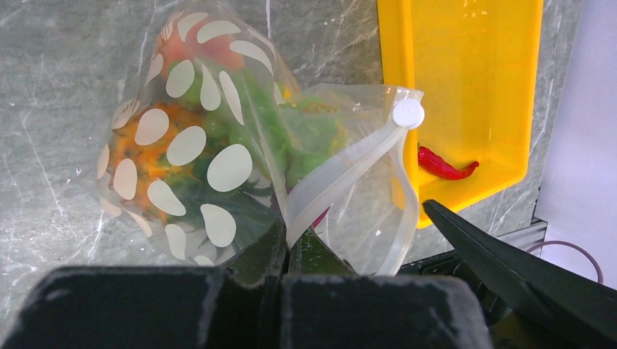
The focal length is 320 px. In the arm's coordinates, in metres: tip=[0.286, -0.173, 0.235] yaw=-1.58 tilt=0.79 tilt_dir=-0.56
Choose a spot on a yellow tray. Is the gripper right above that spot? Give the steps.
Yellow tray: at (459, 45)
Going straight down, the gripper lands at: (206, 148)
Gap right in the image ≈ 0.365 m
Gap up in the image ≈ 0.134 m
Image right, in the arm's axes = (cos(yaw), sin(yaw)) = (cos(-1.58), sin(-1.58)) = (-0.009, -1.000)
Image up, in the arm's axes = (-sin(yaw), cos(yaw)) = (1.000, -0.009)
Move = gap right * image right + gap up * image up = 0.365 * (-0.009, -1.000) + 0.134 * (1.000, -0.009) = (0.131, -0.366) m
Goal = tip + move = (0.286, -0.173) + (0.131, -0.366) = (0.417, -0.539) m
Distance to move = sqrt(0.131^2 + (-0.366)^2) = 0.389 m
Lined up (within 0.02 m)? 0.389 >= 0.02, so no
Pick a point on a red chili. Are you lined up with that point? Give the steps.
Red chili: at (434, 163)
Going straight down, the gripper lands at: (206, 148)
Gap right in the image ≈ 0.320 m
Gap up in the image ≈ -0.038 m
Image right, in the arm's axes = (cos(yaw), sin(yaw)) = (cos(-1.58), sin(-1.58)) = (-0.009, -1.000)
Image up, in the arm's axes = (-sin(yaw), cos(yaw)) = (1.000, -0.009)
Move = gap right * image right + gap up * image up = 0.320 * (-0.009, -1.000) + (-0.038) * (1.000, -0.009) = (-0.041, -0.320) m
Goal = tip + move = (0.286, -0.173) + (-0.041, -0.320) = (0.245, -0.493) m
Distance to move = sqrt((-0.041)^2 + (-0.320)^2) = 0.323 m
Lined up (within 0.02 m)? 0.323 >= 0.02, so no
